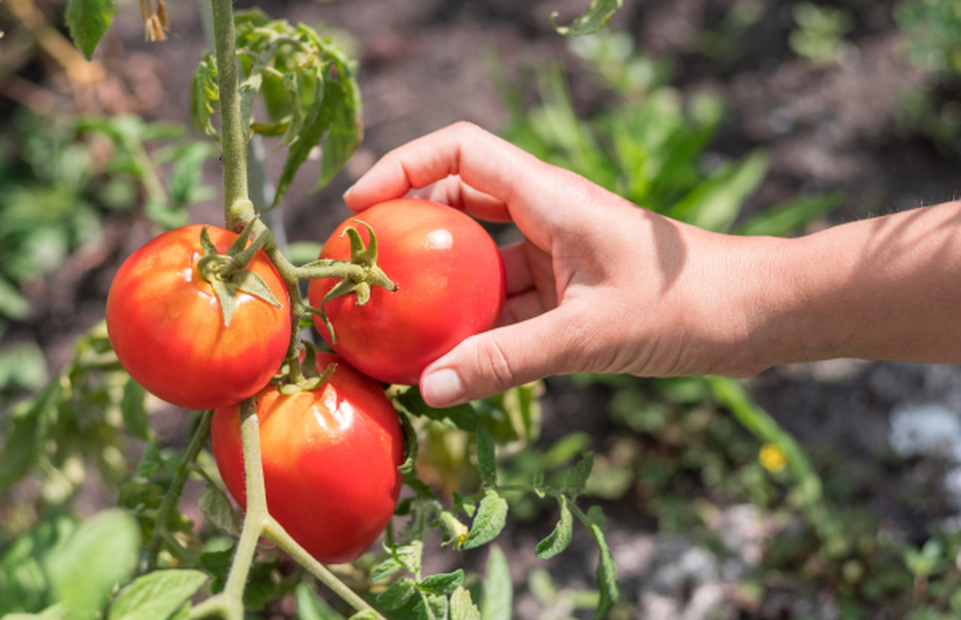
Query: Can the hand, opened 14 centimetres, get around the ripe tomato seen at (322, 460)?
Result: Yep.
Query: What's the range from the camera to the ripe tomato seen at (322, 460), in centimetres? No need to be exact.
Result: 37 centimetres.
